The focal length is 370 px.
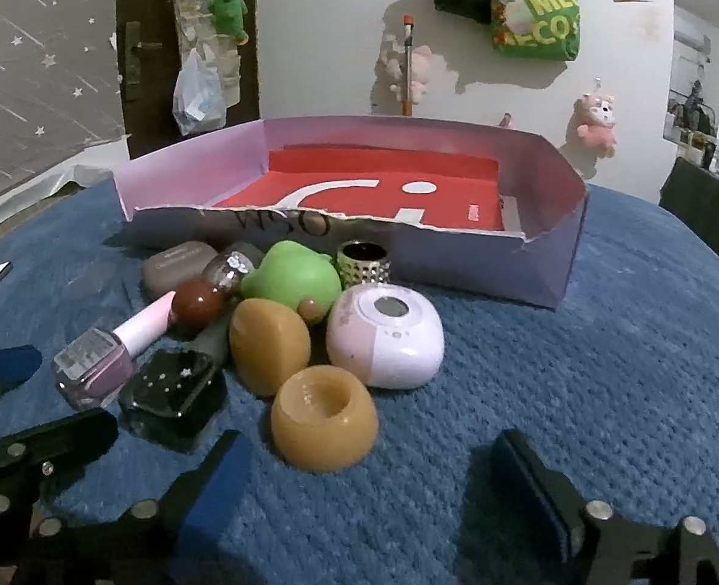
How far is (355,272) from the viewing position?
16.6 centimetres

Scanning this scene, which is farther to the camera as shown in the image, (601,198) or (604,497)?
(601,198)

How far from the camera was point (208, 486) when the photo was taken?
0.077 m

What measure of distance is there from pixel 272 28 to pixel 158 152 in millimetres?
1496

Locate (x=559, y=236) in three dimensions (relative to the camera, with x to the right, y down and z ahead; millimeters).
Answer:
(95, -29, 158)

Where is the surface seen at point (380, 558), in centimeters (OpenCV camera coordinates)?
(0.5, 7.4, 8.4)

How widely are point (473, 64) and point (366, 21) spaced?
46.1 cm

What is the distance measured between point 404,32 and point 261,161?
121.3cm

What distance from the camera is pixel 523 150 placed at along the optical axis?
333 millimetres

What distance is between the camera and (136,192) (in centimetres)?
26.1

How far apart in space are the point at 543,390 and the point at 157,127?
4.078ft

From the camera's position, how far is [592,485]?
3.78 inches

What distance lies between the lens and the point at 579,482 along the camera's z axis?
3.85 inches

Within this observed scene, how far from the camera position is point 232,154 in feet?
1.220

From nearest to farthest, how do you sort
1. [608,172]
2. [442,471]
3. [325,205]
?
[442,471]
[325,205]
[608,172]

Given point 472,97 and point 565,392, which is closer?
point 565,392

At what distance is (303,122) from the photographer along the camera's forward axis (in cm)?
39.4

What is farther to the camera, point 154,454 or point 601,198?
point 601,198

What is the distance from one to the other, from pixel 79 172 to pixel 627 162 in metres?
1.862

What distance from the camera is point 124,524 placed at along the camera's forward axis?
56mm

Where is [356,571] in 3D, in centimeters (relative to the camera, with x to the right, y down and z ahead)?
(-0.1, 7.6, 8.1)

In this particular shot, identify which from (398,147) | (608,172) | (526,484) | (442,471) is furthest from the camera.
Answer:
(608,172)

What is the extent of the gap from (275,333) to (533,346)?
0.115 metres
